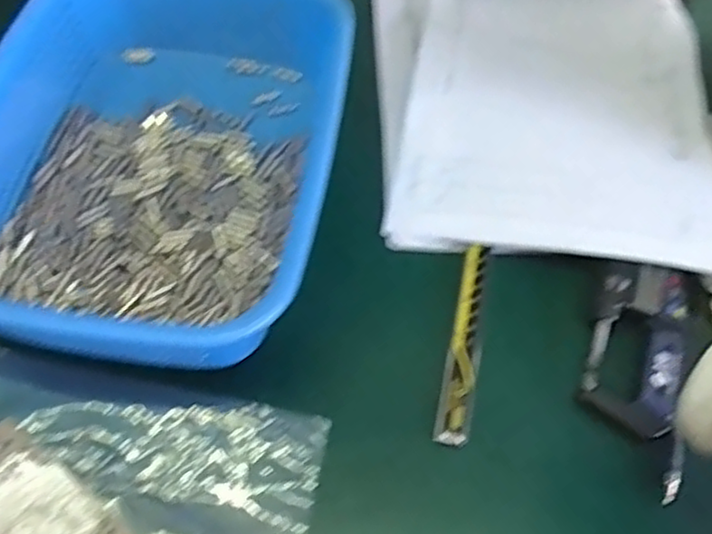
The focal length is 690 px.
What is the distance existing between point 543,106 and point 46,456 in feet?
1.297

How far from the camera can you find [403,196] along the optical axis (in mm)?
464

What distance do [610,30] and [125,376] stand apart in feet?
1.479

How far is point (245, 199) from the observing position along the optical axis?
0.451 m

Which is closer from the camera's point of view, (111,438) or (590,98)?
(111,438)

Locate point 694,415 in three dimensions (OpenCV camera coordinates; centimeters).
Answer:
(14.7, 6.5, 30.5)

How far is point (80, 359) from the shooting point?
38.2 centimetres

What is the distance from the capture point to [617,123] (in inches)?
19.92

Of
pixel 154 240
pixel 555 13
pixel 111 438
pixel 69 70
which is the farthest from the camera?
pixel 555 13

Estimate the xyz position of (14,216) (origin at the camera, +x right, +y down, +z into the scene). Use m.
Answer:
(-0.207, -0.030, 0.413)

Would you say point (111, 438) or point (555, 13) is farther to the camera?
point (555, 13)

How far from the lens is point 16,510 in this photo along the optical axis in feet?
1.106

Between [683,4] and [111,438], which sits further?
[683,4]

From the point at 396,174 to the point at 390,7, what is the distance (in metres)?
0.177

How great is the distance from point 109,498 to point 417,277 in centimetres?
22.6

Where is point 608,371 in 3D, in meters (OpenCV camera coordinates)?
(0.145, 0.060, 0.402)

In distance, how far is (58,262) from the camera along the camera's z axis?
40.1 centimetres

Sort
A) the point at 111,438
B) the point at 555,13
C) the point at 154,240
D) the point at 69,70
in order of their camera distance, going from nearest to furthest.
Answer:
the point at 111,438 < the point at 154,240 < the point at 69,70 < the point at 555,13

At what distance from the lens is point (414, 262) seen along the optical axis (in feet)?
1.487

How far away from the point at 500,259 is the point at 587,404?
10.4 cm

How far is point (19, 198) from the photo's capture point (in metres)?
0.419

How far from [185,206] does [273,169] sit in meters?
0.064

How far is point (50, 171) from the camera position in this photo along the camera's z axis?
43.9 cm
